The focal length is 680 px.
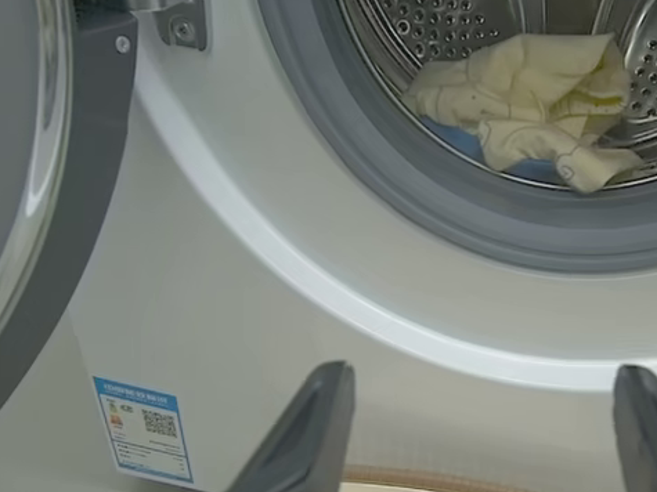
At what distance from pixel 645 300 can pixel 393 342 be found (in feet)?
0.509

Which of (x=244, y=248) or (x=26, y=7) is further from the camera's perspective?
(x=244, y=248)

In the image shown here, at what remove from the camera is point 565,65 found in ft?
1.572

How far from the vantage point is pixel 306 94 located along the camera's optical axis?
1.184ft

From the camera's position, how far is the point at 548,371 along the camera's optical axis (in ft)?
1.324

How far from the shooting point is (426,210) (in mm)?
379

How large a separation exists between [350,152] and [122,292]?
190 millimetres

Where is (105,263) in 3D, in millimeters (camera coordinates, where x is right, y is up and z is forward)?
(-136, -12, 460)

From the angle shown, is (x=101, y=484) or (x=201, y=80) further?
(x=101, y=484)

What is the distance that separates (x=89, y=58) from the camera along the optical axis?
1.020ft

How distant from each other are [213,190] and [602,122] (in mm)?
303

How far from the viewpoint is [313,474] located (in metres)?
0.083

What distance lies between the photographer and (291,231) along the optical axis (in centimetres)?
41.8

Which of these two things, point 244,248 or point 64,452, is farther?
point 64,452

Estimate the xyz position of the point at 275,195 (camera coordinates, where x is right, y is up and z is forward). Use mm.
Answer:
(-29, 28, 406)

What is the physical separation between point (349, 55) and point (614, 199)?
0.557 ft

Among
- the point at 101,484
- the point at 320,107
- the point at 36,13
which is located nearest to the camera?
the point at 36,13

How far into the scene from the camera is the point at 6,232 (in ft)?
0.747

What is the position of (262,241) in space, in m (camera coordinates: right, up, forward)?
(-0.037, 0.002, 0.415)

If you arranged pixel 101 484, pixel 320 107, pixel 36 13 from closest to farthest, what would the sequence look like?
pixel 36 13
pixel 320 107
pixel 101 484

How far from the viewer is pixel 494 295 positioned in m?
0.398

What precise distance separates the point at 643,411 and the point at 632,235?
0.293 meters

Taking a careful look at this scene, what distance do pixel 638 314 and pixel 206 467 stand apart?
1.169 feet
